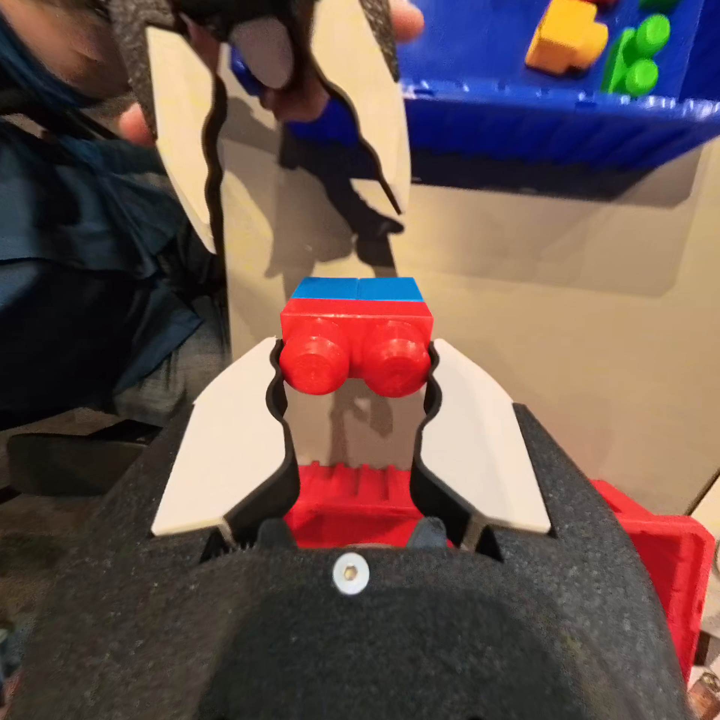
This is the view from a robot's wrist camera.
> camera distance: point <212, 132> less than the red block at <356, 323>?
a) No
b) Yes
a)
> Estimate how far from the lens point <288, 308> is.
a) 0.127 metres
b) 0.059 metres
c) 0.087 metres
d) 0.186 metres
a)
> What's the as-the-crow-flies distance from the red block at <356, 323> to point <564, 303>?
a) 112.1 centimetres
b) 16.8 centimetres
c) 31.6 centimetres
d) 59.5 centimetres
c)
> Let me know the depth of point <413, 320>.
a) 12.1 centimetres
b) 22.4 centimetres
a)
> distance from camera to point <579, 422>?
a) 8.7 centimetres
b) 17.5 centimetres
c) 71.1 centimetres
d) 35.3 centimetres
d)
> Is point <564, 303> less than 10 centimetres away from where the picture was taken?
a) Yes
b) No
b)
